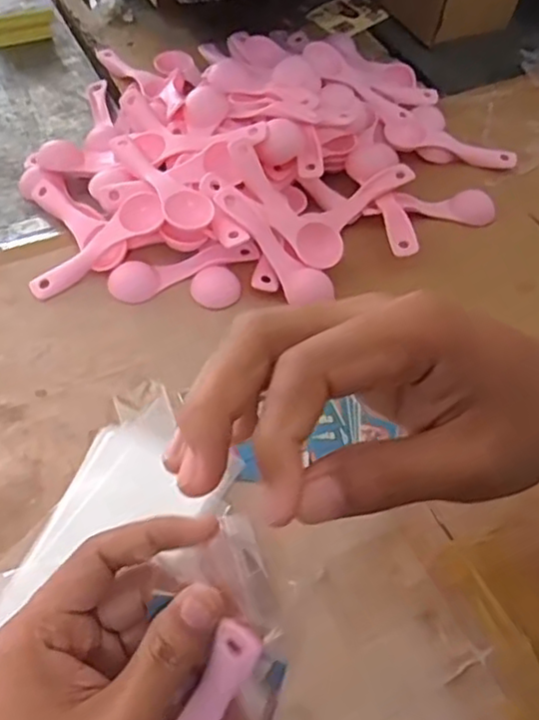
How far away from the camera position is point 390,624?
354 millimetres

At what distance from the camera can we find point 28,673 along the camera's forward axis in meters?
0.231

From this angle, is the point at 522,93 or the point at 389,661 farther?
the point at 522,93

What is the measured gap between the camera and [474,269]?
50.4 centimetres

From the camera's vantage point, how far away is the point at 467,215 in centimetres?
53.5

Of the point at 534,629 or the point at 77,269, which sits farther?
the point at 77,269

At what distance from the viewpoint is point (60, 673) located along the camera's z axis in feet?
0.772

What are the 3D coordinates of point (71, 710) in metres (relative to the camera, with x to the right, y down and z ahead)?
(-0.071, 0.125, 0.229)

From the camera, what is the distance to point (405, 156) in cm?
57.3

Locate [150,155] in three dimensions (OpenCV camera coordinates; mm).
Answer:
(-94, -160, 509)

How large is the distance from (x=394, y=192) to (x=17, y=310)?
29.6 centimetres

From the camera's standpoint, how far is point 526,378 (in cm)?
22.8

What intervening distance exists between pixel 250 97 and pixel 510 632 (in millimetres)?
427

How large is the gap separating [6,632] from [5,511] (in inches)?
5.48

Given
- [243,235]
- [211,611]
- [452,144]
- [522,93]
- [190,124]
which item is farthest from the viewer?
[522,93]

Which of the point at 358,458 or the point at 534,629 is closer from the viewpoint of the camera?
the point at 358,458

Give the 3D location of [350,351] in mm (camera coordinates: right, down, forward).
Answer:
(24, -3, 197)

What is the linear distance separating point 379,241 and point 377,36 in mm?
332

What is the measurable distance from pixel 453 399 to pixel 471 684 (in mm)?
207

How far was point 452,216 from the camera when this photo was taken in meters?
0.534

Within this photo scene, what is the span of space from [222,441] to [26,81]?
553mm

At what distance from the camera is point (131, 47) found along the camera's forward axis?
0.656 metres

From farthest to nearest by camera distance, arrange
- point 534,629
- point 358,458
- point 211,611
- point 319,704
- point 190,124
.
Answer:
point 190,124 > point 534,629 > point 319,704 > point 211,611 > point 358,458
